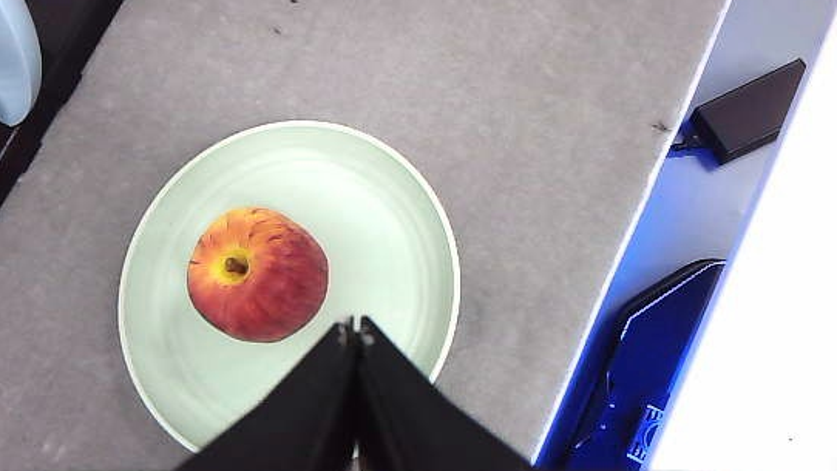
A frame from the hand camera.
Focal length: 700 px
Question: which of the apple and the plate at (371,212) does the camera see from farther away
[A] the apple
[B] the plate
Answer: B

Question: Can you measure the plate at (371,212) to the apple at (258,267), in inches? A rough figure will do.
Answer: 4 inches

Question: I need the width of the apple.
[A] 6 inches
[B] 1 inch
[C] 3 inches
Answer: C

